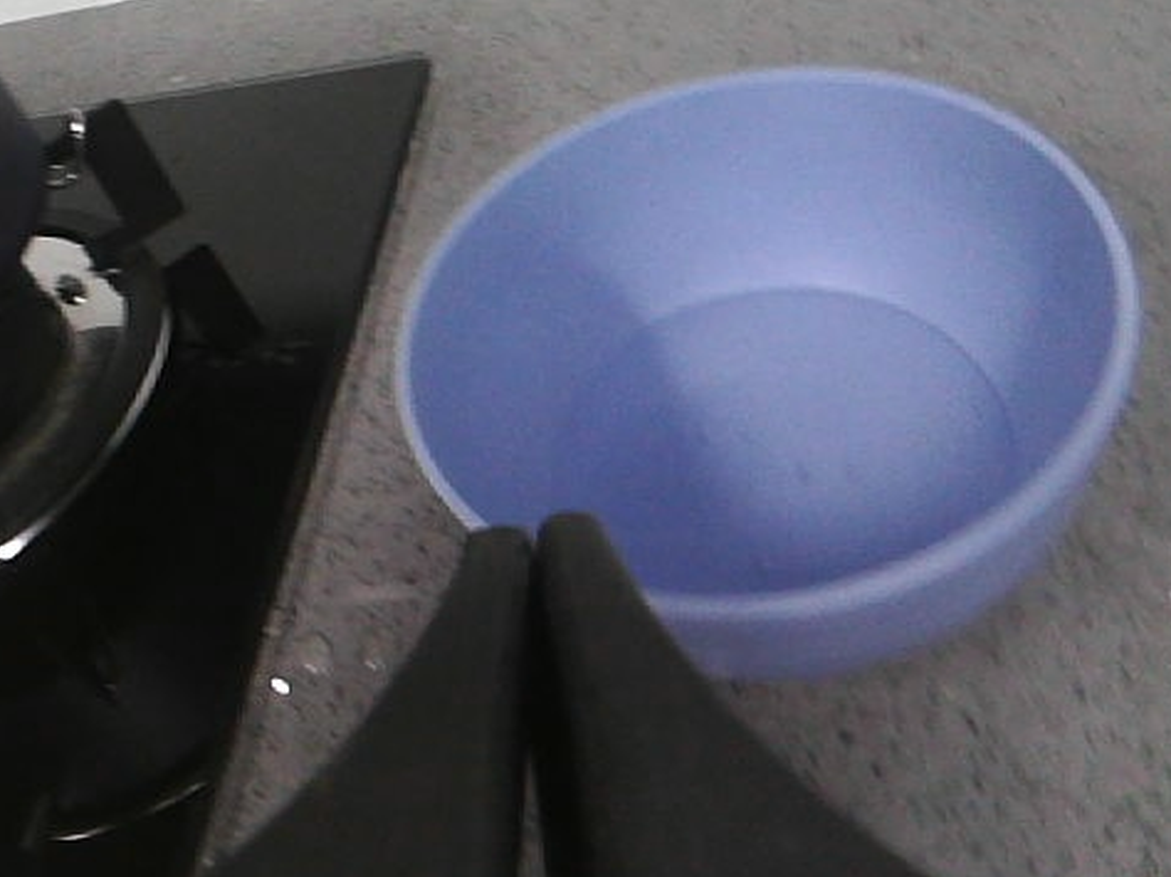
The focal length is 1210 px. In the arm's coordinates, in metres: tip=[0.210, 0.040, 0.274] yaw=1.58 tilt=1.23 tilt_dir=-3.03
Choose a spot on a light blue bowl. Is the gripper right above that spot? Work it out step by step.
Light blue bowl: pixel (779, 359)
Spot straight below the gripper: below the image
Error right in the image ≈ 0.028 m
Error up in the image ≈ 0.155 m
Image right, in the arm's axes = (cos(yaw), sin(yaw)) = (cos(1.58), sin(1.58)) = (-0.009, 1.000)
Image up, in the arm's axes = (-sin(yaw), cos(yaw)) = (-1.000, -0.009)
Move = error right * image right + error up * image up = 0.028 * (-0.009, 1.000) + 0.155 * (-1.000, -0.009) = (-0.155, 0.027) m
Goal = tip + move = (0.210, 0.040) + (-0.155, 0.027) = (0.055, 0.067) m
Distance to move = sqrt((-0.155)^2 + 0.027^2) = 0.157 m
Lined up (within 0.02 m)? 0.157 >= 0.02, so no
